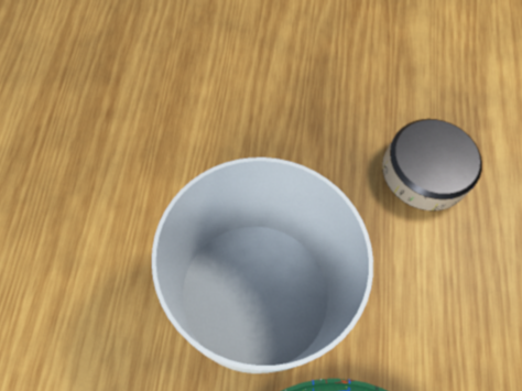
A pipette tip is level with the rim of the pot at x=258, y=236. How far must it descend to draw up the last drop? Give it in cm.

11 centimetres

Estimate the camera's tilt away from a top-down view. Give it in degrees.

24 deg

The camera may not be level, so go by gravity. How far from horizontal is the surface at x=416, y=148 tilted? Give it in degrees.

0 deg

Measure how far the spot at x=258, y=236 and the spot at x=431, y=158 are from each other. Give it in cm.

17 centimetres

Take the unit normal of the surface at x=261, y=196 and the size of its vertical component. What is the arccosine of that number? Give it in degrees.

85 deg

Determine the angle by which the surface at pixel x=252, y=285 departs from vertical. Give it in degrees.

90 deg

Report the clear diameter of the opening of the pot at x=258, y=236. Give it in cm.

15 centimetres

